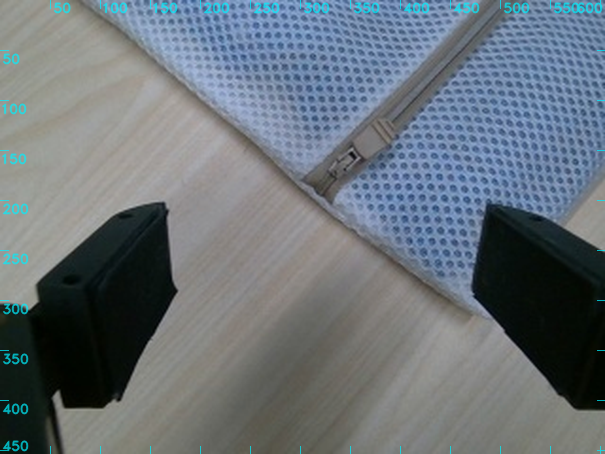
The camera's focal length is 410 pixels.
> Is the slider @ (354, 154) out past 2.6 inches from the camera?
yes
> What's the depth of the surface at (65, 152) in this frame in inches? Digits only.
6.8
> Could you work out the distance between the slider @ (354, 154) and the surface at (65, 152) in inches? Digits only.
4.8
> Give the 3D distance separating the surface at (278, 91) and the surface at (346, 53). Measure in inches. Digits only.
1.3
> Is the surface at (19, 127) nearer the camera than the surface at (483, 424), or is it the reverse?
surface at (483, 424)
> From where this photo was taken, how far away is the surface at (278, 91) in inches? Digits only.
6.9
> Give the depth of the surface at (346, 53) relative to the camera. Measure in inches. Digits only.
7.0
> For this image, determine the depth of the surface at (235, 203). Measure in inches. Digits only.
6.7
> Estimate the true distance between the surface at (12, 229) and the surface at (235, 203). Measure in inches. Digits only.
3.6
